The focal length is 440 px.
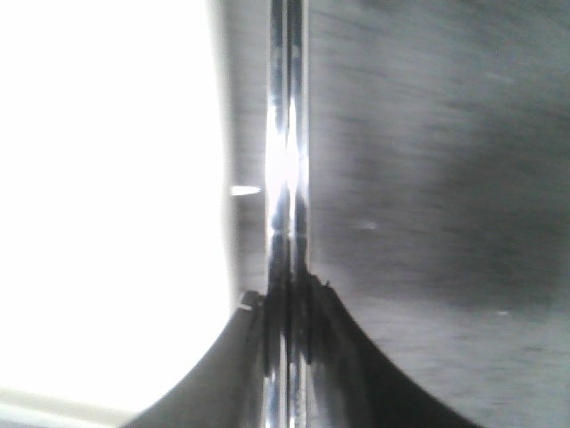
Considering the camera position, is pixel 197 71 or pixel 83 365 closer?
pixel 197 71

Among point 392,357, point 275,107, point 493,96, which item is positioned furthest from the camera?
point 392,357

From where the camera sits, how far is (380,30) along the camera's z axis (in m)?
0.138

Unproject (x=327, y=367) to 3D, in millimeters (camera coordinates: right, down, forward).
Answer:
(9, 32, 86)

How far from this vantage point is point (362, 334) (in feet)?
0.292

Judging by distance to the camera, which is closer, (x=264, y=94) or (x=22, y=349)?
(x=264, y=94)

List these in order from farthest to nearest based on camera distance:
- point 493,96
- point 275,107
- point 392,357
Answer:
point 392,357
point 493,96
point 275,107

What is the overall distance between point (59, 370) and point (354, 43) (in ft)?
0.567

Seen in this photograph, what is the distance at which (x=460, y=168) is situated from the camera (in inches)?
5.73

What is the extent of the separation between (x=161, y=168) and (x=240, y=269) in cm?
4.7

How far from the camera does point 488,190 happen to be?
146 mm

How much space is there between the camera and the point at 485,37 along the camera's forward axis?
5.32 inches

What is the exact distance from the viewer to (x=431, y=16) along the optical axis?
0.444 ft

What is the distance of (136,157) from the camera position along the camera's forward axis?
15.7 centimetres

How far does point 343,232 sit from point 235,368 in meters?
0.086

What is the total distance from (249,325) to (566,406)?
0.454 feet

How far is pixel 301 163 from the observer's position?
0.365 ft

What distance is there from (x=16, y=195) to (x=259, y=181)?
0.305 ft

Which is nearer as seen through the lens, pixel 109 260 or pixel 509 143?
pixel 509 143

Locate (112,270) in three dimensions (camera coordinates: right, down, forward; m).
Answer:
(-0.065, 0.026, 0.170)

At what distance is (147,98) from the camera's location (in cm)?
15.1

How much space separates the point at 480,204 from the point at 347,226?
0.146 ft

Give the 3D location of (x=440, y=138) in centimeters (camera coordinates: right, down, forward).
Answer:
(5.2, -2.1, 14.4)
